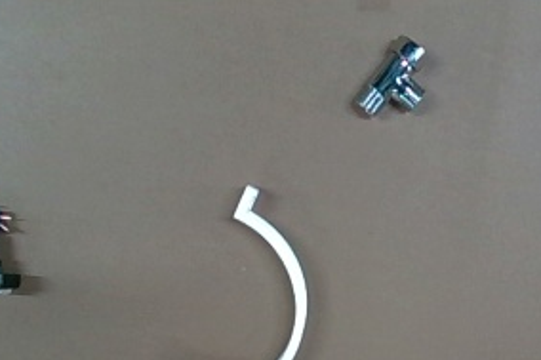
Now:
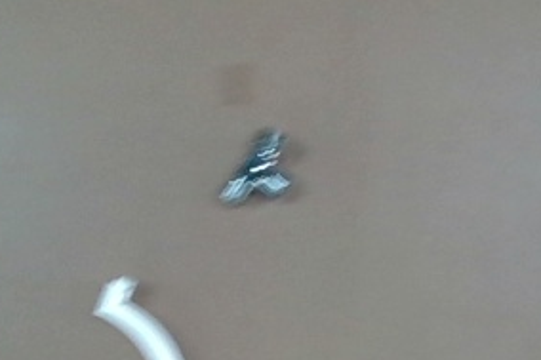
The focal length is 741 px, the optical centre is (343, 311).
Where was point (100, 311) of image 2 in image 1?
[226, 217]
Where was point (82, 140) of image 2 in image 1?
[213, 39]
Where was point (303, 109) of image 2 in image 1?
[441, 19]
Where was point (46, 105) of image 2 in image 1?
[177, 1]
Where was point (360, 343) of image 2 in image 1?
[481, 260]
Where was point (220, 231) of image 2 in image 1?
[349, 141]
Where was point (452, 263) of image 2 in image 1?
out of view
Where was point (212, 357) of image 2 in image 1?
[335, 266]
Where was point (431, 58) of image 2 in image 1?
out of view
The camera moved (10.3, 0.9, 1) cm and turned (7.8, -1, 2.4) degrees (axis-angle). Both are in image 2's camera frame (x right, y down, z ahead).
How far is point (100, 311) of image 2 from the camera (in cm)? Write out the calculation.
Match in image 1: (226, 217)
Lens distortion: small
Without the rotation = (226, 217) rotated by (-7.8, 1, -2.4) degrees = (238, 323)
Parallax in x = 238 − 100 = 138 px
Pixels from centre = 238 − 343 = -105 px
Depth = (focal length × move right − pixels from centre × move ahead) / parallax = (741 × 10.3 − (-105) × 1) / 138 = (7632.3 − (-105)) / 138 = 7737.3 / 138 = 56.1 cm
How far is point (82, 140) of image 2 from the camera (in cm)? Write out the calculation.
Match in image 1: (213, 39)
Lens distortion: small
Without the rotation = (213, 39) rotated by (-7.8, 1, -2.4) degrees = (222, 154)
Parallax in x = 222 − 82 = 140 px
Pixels from centre = 222 − 343 = -121 px
Depth = (focal length × move right − pixels from centre × move ahead) / parallax = (741 × 10.3 − (-121) × 1) / 140 = (7632.3 − (-121)) / 140 = 7753.3 / 140 = 55.4 cm
